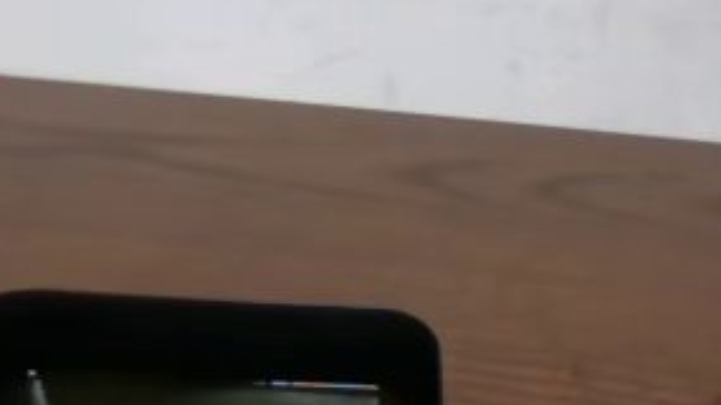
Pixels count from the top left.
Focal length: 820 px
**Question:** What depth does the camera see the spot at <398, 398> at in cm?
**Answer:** 33.8 cm

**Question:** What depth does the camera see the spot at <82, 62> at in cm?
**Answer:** 63.7 cm

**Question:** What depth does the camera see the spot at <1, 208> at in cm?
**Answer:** 47.9 cm

